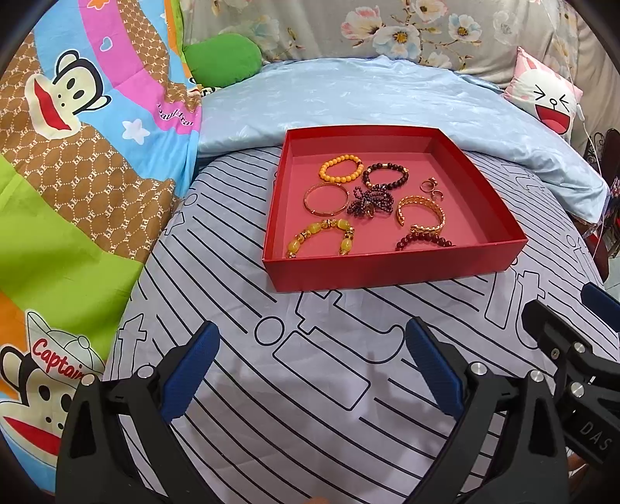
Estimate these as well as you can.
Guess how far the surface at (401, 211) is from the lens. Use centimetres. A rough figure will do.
Roughly 25 cm.
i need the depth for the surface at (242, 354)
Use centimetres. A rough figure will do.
It's about 18 cm away.
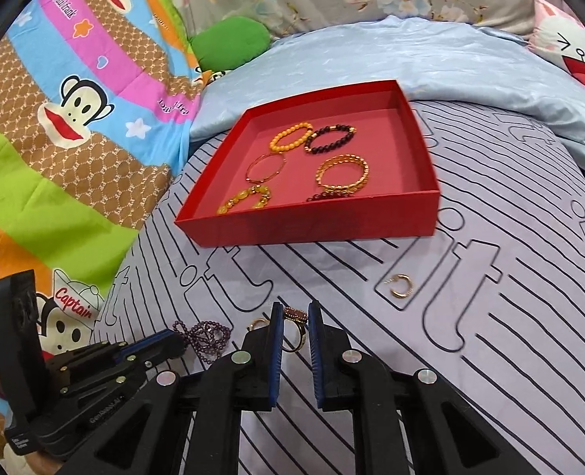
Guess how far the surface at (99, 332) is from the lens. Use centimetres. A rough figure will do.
Roughly 25 cm.
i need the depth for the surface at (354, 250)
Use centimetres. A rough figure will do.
It's about 19 cm away.
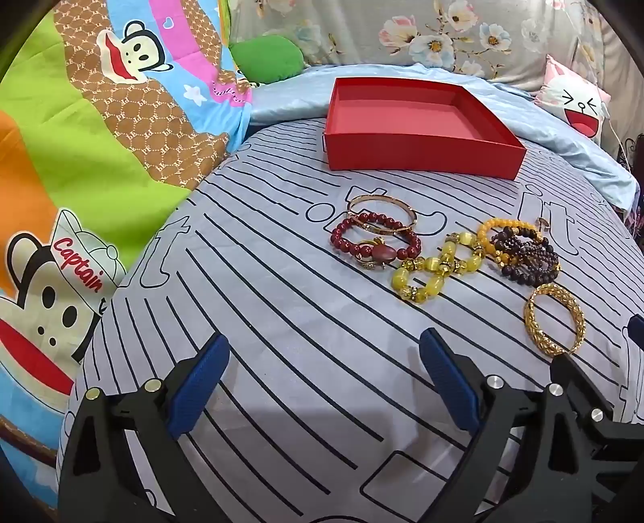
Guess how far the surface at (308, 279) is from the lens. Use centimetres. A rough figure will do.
Roughly 17 cm.
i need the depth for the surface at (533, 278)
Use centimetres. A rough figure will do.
It's about 13 cm away.
